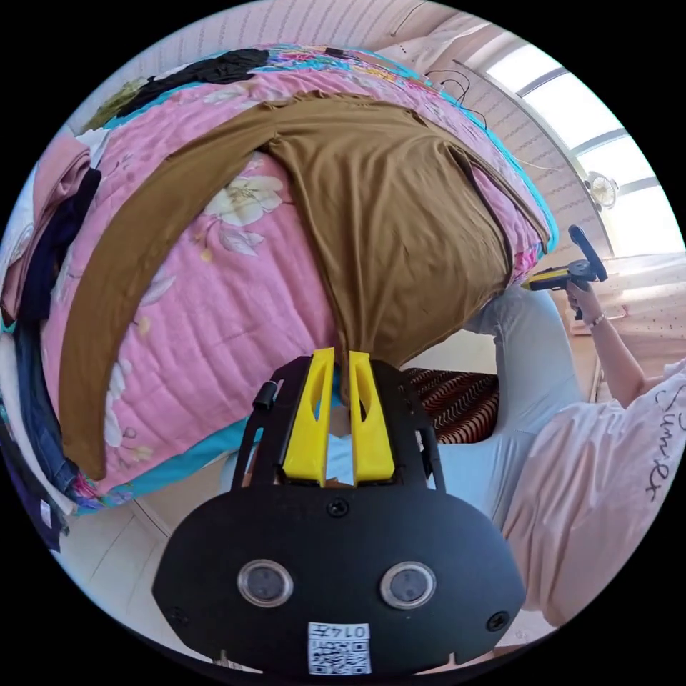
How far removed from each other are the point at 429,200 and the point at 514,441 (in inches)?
14.44

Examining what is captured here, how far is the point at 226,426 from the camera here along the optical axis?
0.176 m

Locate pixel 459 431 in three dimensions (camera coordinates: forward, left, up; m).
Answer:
(0.326, -0.214, -0.152)

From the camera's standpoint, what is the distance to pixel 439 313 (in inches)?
9.75

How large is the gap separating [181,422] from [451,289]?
0.358 meters

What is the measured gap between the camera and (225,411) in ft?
0.555

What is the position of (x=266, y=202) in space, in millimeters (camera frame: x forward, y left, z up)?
(169, 84, 157)

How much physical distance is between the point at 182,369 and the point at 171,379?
15 mm

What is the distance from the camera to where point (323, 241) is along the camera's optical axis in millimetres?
185

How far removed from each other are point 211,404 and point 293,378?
0.127m

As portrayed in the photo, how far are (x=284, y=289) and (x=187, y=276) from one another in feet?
0.320

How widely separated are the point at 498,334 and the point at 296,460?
483mm

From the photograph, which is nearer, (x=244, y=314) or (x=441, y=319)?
(x=244, y=314)

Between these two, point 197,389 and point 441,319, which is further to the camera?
point 441,319

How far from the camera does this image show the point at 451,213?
0.794 feet

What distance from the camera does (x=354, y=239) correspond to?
0.632 ft

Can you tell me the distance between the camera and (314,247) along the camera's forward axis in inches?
7.30

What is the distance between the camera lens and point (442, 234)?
233 mm

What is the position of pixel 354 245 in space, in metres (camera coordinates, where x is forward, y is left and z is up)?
(0.192, -0.010, 0.110)

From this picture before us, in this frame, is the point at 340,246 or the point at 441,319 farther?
the point at 441,319

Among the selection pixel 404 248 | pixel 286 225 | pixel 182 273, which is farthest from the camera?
pixel 404 248

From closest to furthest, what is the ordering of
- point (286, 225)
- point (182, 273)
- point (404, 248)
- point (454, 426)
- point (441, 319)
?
point (182, 273), point (286, 225), point (404, 248), point (441, 319), point (454, 426)

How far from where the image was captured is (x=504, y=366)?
12.95 inches
